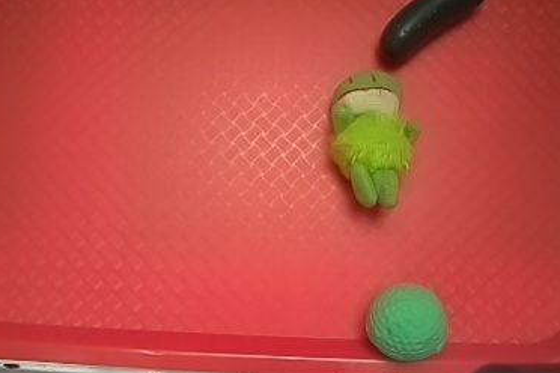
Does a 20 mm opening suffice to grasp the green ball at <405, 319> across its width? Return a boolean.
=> False
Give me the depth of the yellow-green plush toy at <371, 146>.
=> Approximately 253 mm.
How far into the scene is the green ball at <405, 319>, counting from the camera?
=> Approximately 248 mm.
